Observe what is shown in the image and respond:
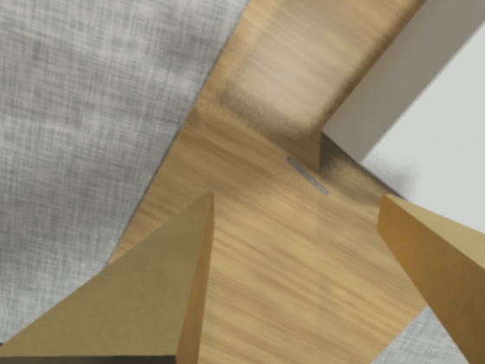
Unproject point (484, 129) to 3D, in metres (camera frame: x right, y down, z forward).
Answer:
(0.109, -0.024, 0.145)

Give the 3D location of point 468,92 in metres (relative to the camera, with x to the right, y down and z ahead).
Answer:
(0.098, -0.039, 0.139)

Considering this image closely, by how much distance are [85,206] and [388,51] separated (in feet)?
0.797

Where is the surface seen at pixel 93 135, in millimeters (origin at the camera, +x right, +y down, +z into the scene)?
(-107, -34, 237)

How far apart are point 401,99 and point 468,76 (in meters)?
0.027

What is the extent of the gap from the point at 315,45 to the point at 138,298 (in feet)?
0.644

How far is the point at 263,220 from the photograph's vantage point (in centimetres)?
25.6

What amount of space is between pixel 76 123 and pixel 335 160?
188mm

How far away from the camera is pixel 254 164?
0.240 metres

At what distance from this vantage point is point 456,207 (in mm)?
158

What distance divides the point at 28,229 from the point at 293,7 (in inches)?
10.19

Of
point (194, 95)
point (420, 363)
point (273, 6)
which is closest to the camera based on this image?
point (273, 6)

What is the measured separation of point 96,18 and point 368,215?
23.5cm

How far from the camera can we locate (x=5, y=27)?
214 mm

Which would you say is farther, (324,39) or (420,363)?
(420,363)

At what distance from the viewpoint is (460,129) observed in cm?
14.5

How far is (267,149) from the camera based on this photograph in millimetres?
236

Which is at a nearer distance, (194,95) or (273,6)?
(273,6)

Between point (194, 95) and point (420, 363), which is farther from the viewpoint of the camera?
point (420, 363)

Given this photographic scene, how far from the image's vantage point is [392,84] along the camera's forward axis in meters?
0.171

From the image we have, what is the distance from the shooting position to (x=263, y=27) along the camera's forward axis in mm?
209

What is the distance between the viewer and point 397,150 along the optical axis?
148 millimetres

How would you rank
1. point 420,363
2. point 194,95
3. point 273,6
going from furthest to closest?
point 420,363, point 194,95, point 273,6
